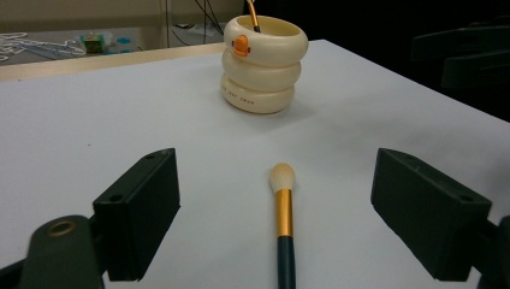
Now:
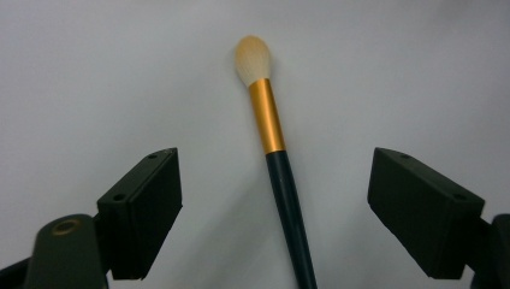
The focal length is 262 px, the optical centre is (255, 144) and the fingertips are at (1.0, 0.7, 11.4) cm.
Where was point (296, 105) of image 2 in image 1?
[305, 215]
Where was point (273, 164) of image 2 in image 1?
[282, 244]
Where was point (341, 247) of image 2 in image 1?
out of view
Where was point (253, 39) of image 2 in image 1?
[286, 165]
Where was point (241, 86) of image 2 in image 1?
[270, 190]
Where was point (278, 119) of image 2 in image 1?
[292, 217]
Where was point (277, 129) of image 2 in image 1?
[289, 222]
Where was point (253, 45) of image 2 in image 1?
[285, 168]
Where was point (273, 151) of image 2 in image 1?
[284, 235]
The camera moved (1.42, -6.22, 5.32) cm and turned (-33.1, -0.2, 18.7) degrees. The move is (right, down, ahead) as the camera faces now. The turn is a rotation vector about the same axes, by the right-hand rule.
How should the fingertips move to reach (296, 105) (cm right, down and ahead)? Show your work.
Match in image 1: (305, 215)
Lens distortion: small
Without the rotation = (305, 215) rotated by (33.1, 0.2, -18.7) degrees = (303, 41)
Shift in y = 41 − 105 = -64 px
Pixels from centre = 41 − 144 = -103 px
Depth = (focal length × move down − pixels from centre × move ahead) ÷ shift = (262 × (-6.22) − (-103) × 5.32) ÷ (-64) = (-1629.64 − (-547.96)) ÷ (-64) = -1081.68 ÷ (-64) = 16.9 cm
Right of the camera = (x − centre x) × depth ÷ focal length = (296 − 255) × 16.9 ÷ 262 = 2.6 cm
Down from the camera = (y − centre y) × depth ÷ focal length = (105 − 144) × 16.9 ÷ 262 = -2.5 cm
Offset = (right, down, depth) − fingertips = (2.6, -2.5, 16.9) − (1.0, 0.7, 11.4) = (1.6, -3.2, 5.5) cm
Between the fingers? no
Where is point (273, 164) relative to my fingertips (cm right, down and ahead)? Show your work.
Match in image 1: (282, 244)
Lens distortion: small
Without the rotation = (282, 244) rotated by (33.1, 0.2, -18.7) degrees = (287, 76)
Shift in y = 76 − 164 = -88 px
Pixels from centre = 76 − 144 = -68 px
Depth = (focal length × move down − pixels from centre × move ahead) ÷ shift = (262 × (-6.22) − (-68) × 5.32) ÷ (-88) = (-1629.64 − (-361.76)) ÷ (-88) = -1267.88 ÷ (-88) = 14.4 cm
Right of the camera = (x − centre x) × depth ÷ focal length = (273 − 255) × 14.4 ÷ 262 = 1.0 cm
Down from the camera = (y − centre y) × depth ÷ focal length = (164 − 144) × 14.4 ÷ 262 = 1.1 cm
Offset = (right, down, depth) − fingertips = (1.0, 1.1, 14.4) − (1.0, 0.7, 11.4) = (0.0, 0.4, 3.0) cm
Between the fingers? no
